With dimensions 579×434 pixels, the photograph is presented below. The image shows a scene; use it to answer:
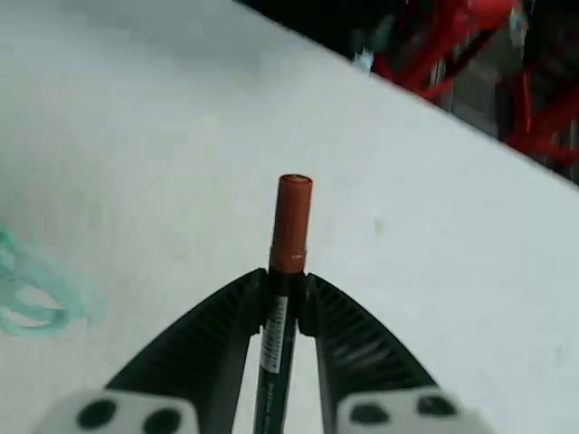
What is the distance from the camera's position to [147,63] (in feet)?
1.098

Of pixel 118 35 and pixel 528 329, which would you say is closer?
pixel 118 35

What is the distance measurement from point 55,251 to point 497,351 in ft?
1.269

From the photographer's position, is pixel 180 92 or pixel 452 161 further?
pixel 452 161

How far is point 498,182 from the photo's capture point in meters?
0.441

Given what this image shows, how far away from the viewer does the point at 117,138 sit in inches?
12.40

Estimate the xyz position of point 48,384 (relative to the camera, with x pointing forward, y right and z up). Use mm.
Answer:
(266, -163, -109)

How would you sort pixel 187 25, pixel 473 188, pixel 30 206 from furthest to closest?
1. pixel 473 188
2. pixel 187 25
3. pixel 30 206

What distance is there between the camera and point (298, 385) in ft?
1.054

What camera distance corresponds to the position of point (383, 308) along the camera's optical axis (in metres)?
0.361

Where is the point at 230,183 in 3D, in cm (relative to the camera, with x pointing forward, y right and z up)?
(33.8, -5.7, 2.8)

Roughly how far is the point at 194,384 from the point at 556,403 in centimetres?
44.3

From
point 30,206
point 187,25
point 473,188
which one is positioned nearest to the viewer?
point 30,206

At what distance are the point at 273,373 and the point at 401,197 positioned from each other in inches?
11.42

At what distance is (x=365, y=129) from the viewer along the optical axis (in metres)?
0.396

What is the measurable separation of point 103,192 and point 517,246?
1.302ft

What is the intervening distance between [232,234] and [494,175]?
0.959 ft

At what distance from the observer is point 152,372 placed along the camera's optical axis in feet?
0.282

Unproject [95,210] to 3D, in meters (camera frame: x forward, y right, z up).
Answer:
(0.299, -0.149, 0.005)

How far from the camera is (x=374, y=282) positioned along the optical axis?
36.4 cm

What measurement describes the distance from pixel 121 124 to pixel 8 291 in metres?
0.142

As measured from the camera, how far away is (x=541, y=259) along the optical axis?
43.7cm

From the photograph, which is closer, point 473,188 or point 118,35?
point 118,35
